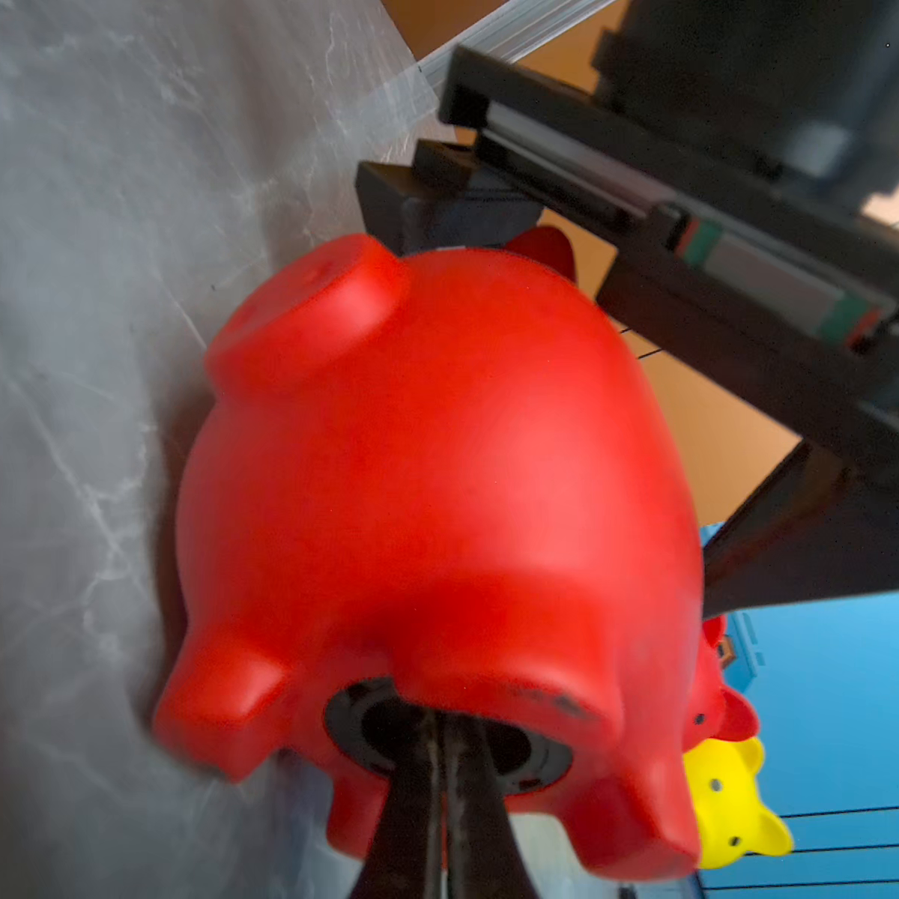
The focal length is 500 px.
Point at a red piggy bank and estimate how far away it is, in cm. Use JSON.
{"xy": [440, 529], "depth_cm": 7.1}
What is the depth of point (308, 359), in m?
0.080
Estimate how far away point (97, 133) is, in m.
0.119
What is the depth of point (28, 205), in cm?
9.8
